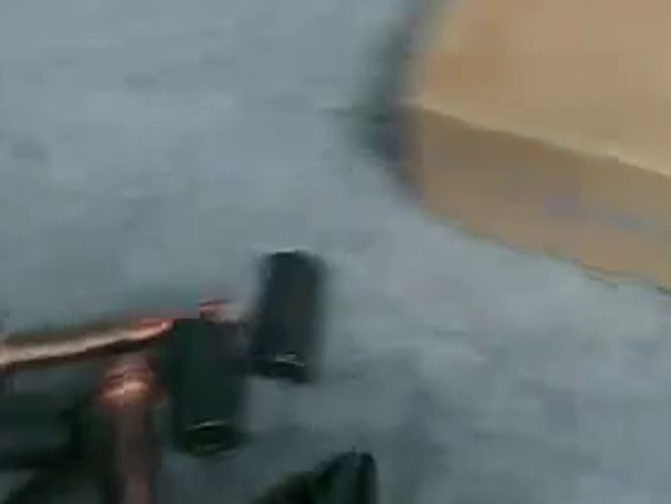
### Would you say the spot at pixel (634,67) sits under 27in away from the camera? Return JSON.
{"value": true}

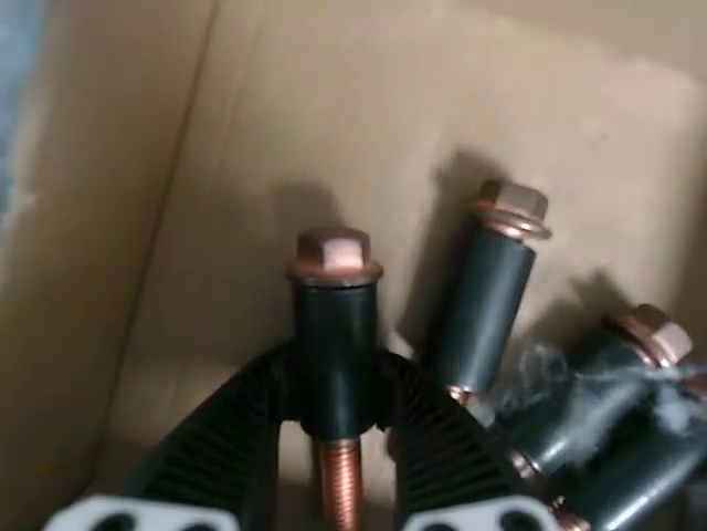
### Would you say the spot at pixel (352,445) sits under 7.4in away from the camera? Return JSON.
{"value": true}

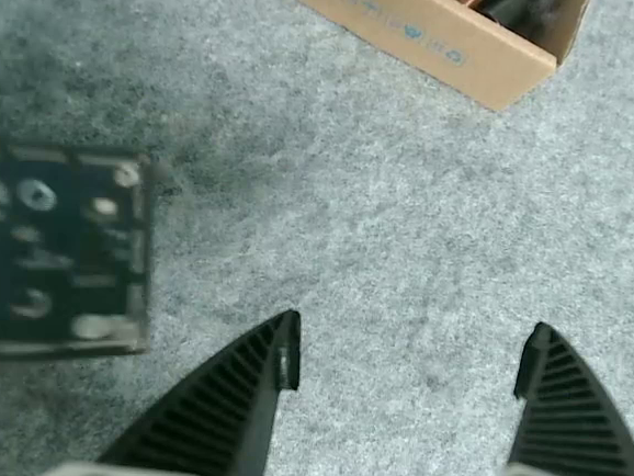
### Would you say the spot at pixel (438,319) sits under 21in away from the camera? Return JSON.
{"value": true}

